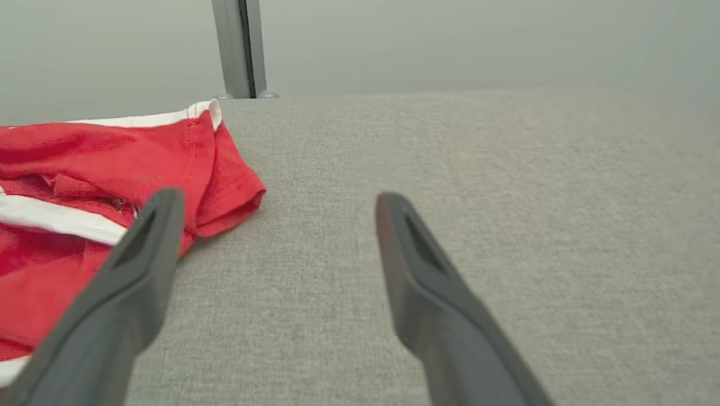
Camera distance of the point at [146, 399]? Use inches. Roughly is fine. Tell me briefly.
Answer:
7 inches from the camera.
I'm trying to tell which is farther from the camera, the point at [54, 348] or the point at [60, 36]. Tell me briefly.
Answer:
The point at [60, 36] is the more distant one.
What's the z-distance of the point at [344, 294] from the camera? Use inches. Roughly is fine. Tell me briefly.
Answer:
Looks like 9 inches.
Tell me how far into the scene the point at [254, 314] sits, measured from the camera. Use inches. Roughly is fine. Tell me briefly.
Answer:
Maybe 9 inches.
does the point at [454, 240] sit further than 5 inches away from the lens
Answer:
Yes.
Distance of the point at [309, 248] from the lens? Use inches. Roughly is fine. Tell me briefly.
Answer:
I'd estimate 10 inches.
